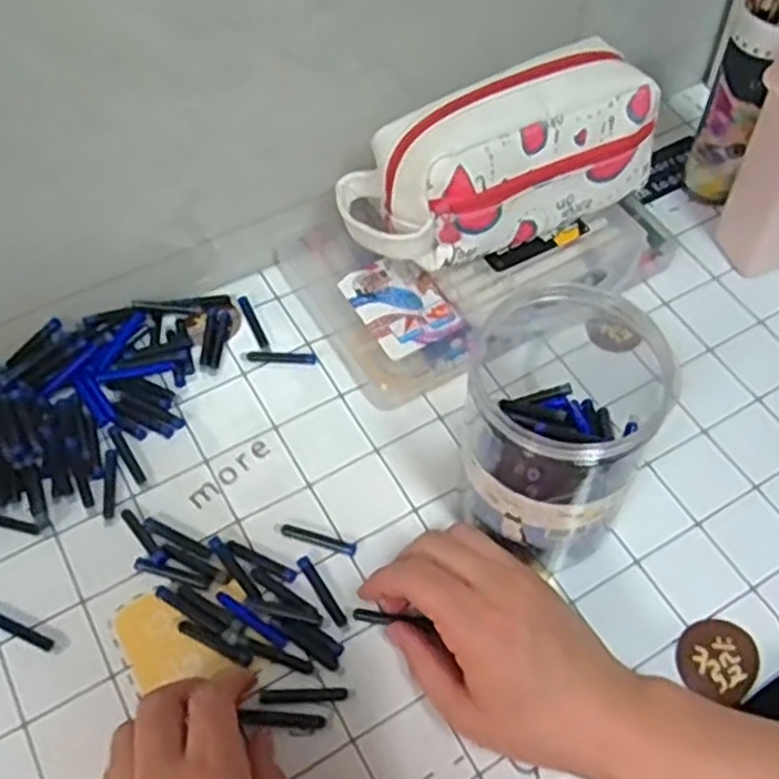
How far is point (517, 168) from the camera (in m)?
0.495
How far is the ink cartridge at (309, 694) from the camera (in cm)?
45.0
